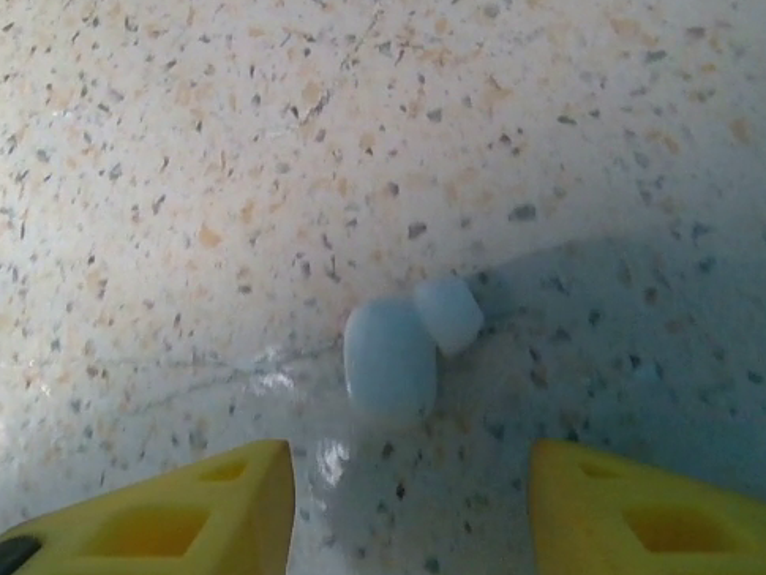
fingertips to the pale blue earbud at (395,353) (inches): 0.7
